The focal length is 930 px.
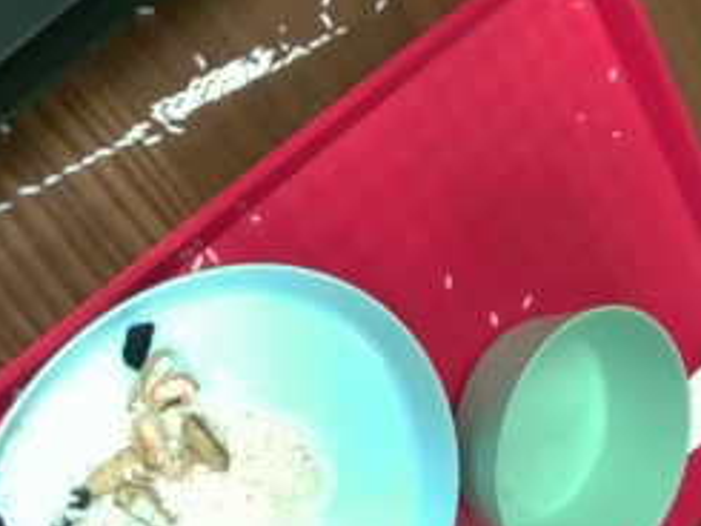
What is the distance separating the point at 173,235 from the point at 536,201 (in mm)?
171

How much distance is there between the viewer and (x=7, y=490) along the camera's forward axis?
30.1 centimetres

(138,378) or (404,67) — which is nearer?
(138,378)

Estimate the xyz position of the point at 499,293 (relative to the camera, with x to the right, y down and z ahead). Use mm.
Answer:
(67, 13, 409)

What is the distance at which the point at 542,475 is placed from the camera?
0.419 m

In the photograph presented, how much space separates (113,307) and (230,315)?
1.54 inches

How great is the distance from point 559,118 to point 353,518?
0.651 ft

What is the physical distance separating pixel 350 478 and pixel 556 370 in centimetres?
11.1

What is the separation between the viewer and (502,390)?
0.368 m

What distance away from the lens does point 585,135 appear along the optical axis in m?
0.428

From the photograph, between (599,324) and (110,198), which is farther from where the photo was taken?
(599,324)

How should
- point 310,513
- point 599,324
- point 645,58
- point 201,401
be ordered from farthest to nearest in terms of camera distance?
point 645,58
point 599,324
point 310,513
point 201,401

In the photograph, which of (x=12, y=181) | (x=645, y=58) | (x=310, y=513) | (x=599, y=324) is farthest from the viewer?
(x=645, y=58)

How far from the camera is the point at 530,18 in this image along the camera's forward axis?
0.406 m

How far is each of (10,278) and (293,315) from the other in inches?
3.73

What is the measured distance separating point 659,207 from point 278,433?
0.765ft

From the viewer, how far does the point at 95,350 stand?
314 millimetres

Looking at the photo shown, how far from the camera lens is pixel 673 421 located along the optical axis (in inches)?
16.35

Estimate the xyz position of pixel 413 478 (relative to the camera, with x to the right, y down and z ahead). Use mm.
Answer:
(26, 86, 374)

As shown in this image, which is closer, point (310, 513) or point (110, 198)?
point (110, 198)

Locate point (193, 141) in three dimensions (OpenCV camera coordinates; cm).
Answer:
(-5.4, -4.3, 33.4)

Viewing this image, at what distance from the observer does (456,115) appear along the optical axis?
1.278ft

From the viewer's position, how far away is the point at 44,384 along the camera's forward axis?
30.4 centimetres
